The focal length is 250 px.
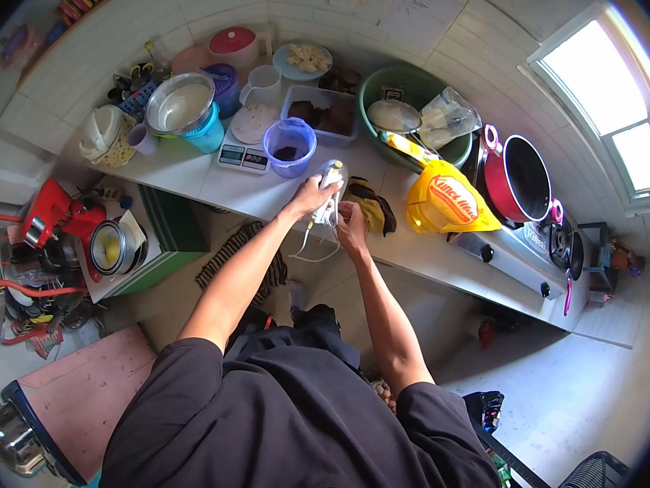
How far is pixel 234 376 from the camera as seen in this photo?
0.987 ft

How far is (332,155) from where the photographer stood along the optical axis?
69.1 cm

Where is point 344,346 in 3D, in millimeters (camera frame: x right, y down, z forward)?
(50, 243, 563)

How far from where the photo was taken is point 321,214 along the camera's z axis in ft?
1.87

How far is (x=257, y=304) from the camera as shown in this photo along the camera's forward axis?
1341 millimetres

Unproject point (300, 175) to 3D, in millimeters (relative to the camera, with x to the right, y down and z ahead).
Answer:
(-67, -193, 687)

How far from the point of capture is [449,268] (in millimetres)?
708

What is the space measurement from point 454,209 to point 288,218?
0.40 meters

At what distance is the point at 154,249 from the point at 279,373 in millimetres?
703

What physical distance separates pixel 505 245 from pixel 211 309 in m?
0.82

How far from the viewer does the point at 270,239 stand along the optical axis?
16.71 inches

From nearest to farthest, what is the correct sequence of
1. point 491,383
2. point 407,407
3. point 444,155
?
point 407,407, point 444,155, point 491,383

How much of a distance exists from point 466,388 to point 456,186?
1.20 m

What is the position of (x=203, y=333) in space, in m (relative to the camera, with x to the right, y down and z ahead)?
(-0.147, 0.108, 0.266)

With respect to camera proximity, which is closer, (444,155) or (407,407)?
(407,407)

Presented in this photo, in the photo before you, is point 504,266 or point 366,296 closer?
point 366,296

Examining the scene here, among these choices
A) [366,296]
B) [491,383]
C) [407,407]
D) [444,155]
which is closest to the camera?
[407,407]

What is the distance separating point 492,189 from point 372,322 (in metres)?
0.51

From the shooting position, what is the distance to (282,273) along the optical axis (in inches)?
54.18

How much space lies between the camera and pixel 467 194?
0.49m

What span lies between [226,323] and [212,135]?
516 millimetres

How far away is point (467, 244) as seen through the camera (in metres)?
0.68
